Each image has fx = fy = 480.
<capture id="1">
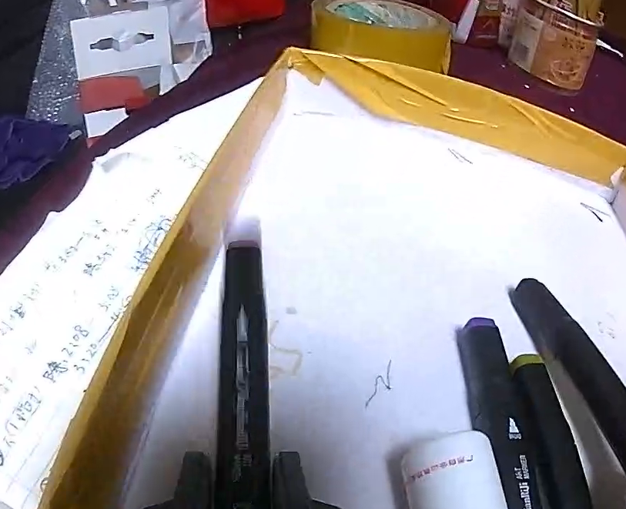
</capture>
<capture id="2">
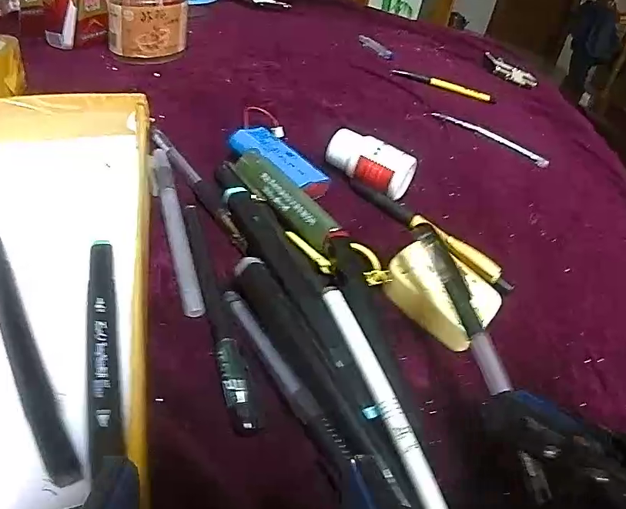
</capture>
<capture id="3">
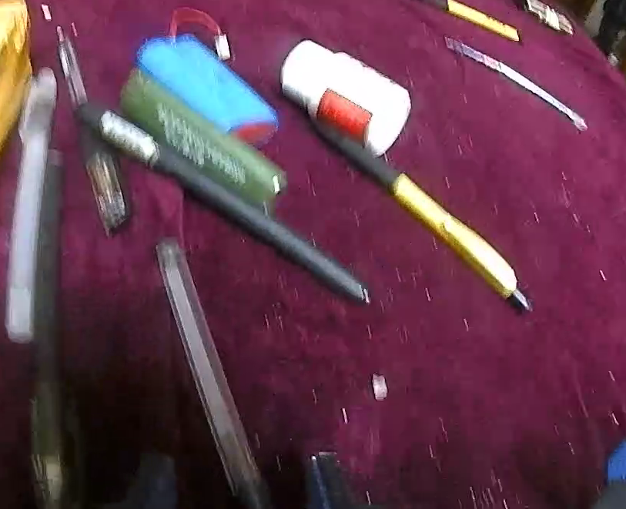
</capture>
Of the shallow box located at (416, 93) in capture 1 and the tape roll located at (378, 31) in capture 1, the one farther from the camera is the tape roll.
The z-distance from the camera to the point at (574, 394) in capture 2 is 24 cm.
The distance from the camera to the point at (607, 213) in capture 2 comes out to 44 cm.
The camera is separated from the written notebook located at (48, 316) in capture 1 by 16 cm.
